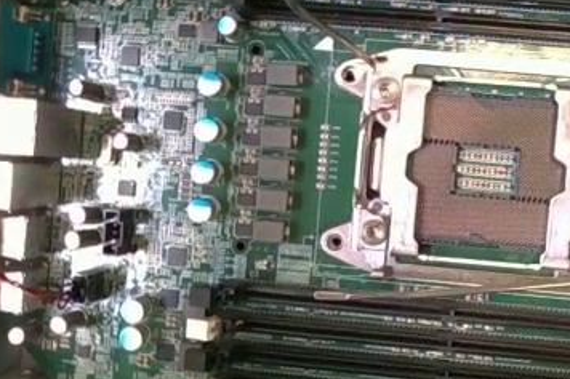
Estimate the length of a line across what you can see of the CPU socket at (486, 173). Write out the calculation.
Real span ≈ 7.6 cm
Endpoints: (478, 285), (496, 56)
Span in pixels = √((496 - 478)² + (285 - 56)²) = 230 px
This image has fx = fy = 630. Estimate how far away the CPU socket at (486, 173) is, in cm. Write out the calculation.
Depth = focal length · real span / span in pixels = 630 · 7.6 / 230 = 20.8 cm
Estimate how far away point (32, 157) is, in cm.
19.8
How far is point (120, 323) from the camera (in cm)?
21.9
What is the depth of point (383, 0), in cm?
21.0
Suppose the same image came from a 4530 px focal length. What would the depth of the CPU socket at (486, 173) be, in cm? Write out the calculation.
Depth = focal length · real span / span in pixels = 4530 · 7.6 / 230 = 149.7 cm
